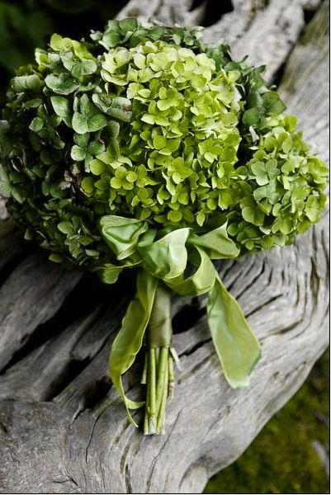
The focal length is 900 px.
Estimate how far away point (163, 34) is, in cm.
79.4
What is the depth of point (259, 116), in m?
0.774
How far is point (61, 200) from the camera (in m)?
0.737
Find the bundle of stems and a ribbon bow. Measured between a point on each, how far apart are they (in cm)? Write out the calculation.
Bundle of stems: at (158, 362), depth ≈ 76.4 cm
Ribbon bow: at (172, 273), depth ≈ 72.5 cm
Difference in the image plane ≈ 7.8 cm
Depth difference = 76.4 - 72.5 = 3.9 cm
Total distance = √(difference in the image plane² + depth difference²) = √(7.8² + 3.9²) = 8.7 cm
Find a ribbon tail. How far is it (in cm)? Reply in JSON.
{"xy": [132, 336], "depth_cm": 75.9}
